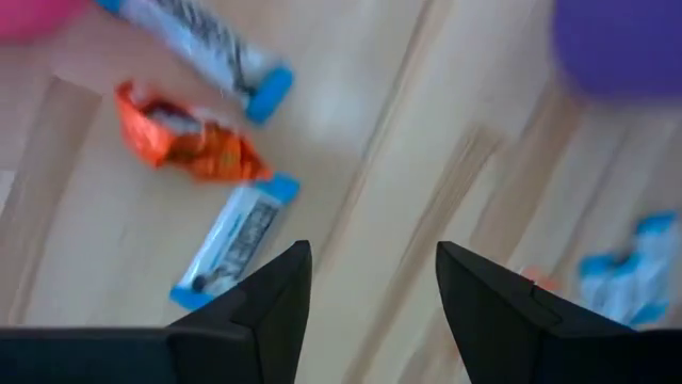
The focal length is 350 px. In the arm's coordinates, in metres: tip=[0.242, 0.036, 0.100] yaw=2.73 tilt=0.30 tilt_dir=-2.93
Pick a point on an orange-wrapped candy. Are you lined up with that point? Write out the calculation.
Orange-wrapped candy: pixel (183, 139)
Where the gripper would land: (317, 197)
Gap right in the image: about -0.068 m
Gap up in the image: about 0.037 m
Image right, in the arm's axes = (cos(yaw), sin(yaw)) = (cos(2.73), sin(2.73)) = (-0.916, 0.400)
Image up, in the arm's axes = (-sin(yaw), cos(yaw)) = (-0.400, -0.916)
Move = gap right * image right + gap up * image up = -0.068 * (-0.916, 0.400) + 0.037 * (-0.400, -0.916) = (0.047, -0.061) m
New position = tip + move = (0.242, 0.036) + (0.047, -0.061) = (0.289, -0.025) m
Distance to move = sqrt(0.047^2 + (-0.061)^2) = 0.077 m
Lined up (within 0.02 m)? 0.077 >= 0.02, so no
